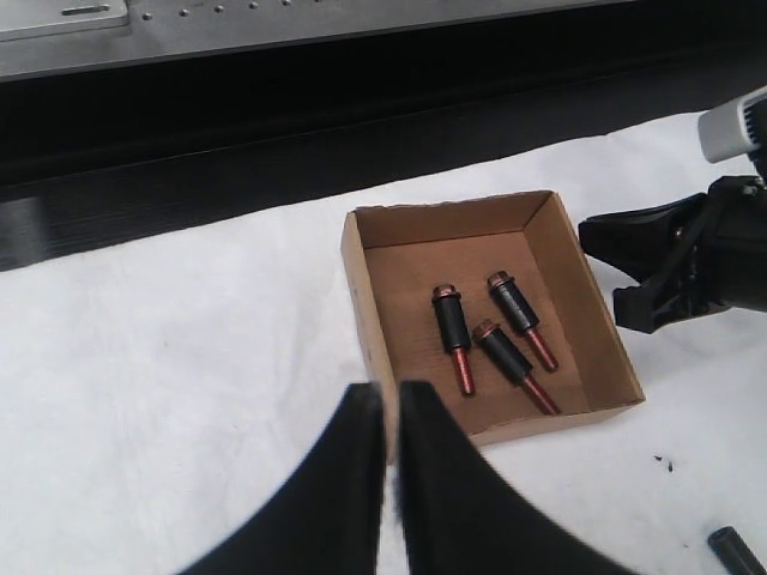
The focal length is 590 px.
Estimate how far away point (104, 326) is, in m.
0.363
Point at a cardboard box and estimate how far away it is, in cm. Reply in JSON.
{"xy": [403, 250], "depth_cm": 42.3}
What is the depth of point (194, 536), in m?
0.317
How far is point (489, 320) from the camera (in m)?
0.398
